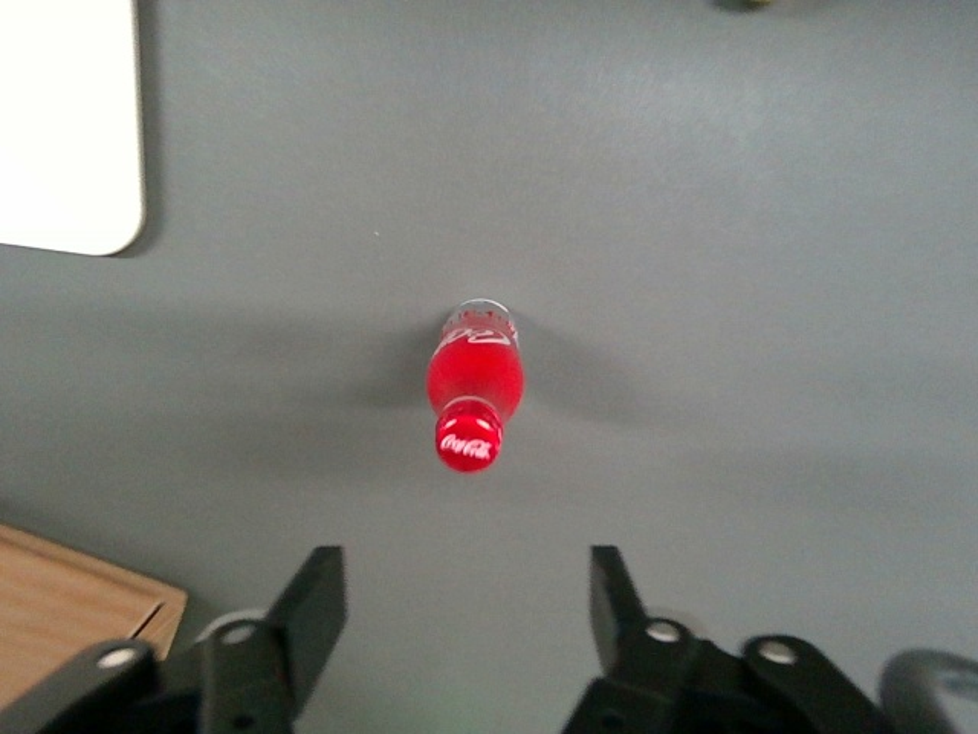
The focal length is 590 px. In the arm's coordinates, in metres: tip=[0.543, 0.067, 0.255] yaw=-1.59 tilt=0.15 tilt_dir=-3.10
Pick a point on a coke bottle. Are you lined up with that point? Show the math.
Coke bottle: pixel (474, 370)
Spot straight below the gripper: (470, 444)
Error right in the image ≈ 0.001 m
Error up in the image ≈ 0.016 m
Image right, in the arm's axes = (cos(yaw), sin(yaw)) = (cos(-1.59), sin(-1.59)) = (-0.019, -1.000)
Image up, in the arm's axes = (-sin(yaw), cos(yaw)) = (1.000, -0.019)
Move = error right × image right + error up × image up = 0.001 × (-0.019, -1.000) + 0.016 × (1.000, -0.019) = (0.016, -0.001) m
New position = tip + move = (0.543, 0.067) + (0.016, -0.001) = (0.559, 0.066) m
Distance to move = √(0.016² + (-0.001)²) = 0.016 m
Lined up (within 0.02 m)? 0.016 < 0.02, so yes
